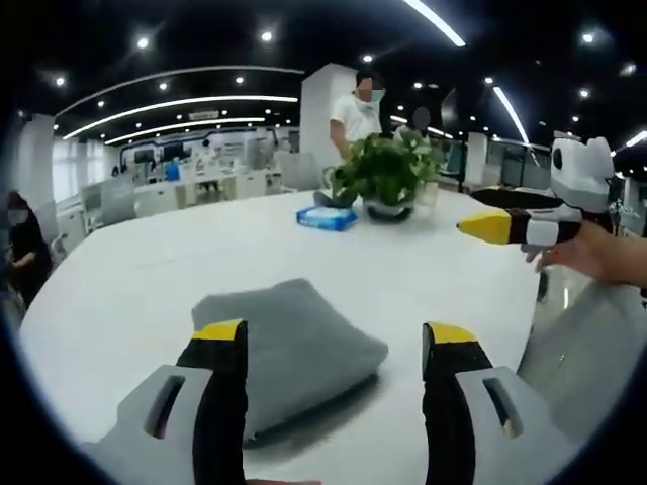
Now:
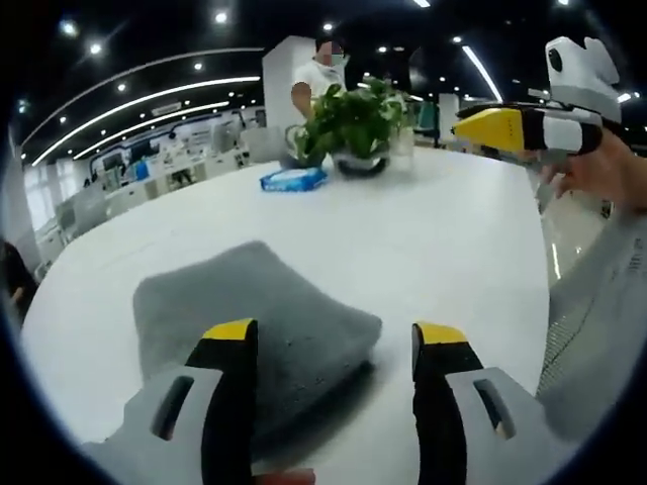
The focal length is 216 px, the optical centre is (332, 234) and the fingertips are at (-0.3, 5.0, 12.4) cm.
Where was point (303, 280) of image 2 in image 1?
[337, 313]
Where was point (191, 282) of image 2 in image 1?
[251, 306]
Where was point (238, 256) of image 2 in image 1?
[288, 289]
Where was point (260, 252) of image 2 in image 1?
[305, 288]
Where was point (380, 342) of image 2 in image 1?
[386, 361]
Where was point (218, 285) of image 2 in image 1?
[274, 311]
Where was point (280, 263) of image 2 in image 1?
[321, 298]
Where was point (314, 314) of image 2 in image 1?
[338, 337]
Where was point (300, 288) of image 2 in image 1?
[333, 318]
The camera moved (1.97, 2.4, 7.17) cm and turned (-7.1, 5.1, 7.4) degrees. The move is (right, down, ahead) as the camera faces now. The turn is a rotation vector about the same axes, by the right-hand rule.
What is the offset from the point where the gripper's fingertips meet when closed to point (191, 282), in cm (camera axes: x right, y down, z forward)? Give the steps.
In image 1: (251, 306)
Lens distortion: too large to triangulate
Depth ~ 16.2 cm
Right of the camera ~ -12.8 cm
Down from the camera ~ 4.4 cm
Offset = (right, down, depth) - fingertips = (-12.8, 4.4, 16.2) - (-0.3, 5.0, 12.4) = (-12.5, -0.6, 3.8) cm
Between the fingers? no
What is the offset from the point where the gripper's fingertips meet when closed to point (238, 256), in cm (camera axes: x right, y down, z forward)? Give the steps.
In image 1: (288, 289)
Lens distortion: too large to triangulate
Depth ~ 20.1 cm
Right of the camera ~ -9.4 cm
Down from the camera ~ 2.2 cm
Offset = (right, down, depth) - fingertips = (-9.4, 2.2, 20.1) - (-0.3, 5.0, 12.4) = (-9.1, -2.8, 7.7) cm
Between the fingers? no
